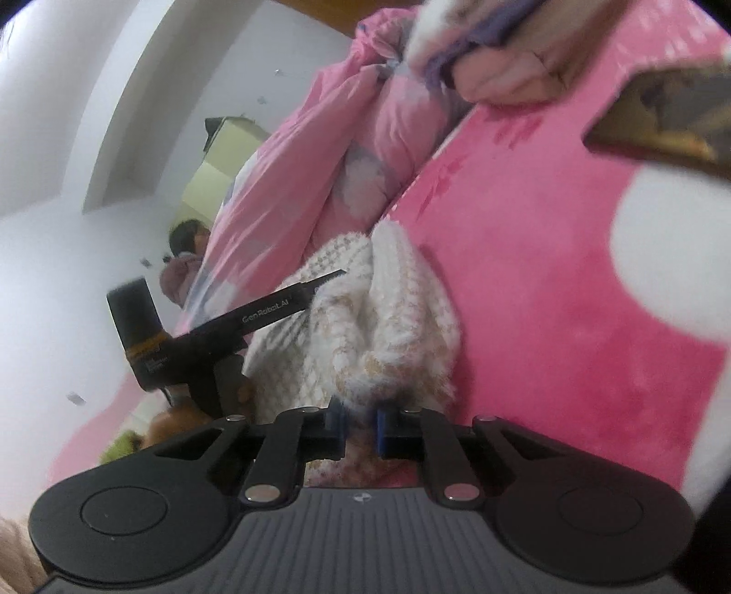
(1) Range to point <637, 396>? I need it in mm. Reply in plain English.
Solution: Measured from the camera, point <637, 396> is 70 mm away.
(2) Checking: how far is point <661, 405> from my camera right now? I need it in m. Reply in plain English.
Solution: Point <661, 405> sits 0.062 m from the camera.
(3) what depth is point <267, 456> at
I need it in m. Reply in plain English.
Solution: Point <267, 456> sits 0.075 m from the camera.
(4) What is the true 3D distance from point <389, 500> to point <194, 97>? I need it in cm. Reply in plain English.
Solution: The Euclidean distance from point <389, 500> to point <194, 97> measures 294.3 cm.
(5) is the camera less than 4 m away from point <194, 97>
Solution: yes
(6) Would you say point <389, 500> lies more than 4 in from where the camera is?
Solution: no
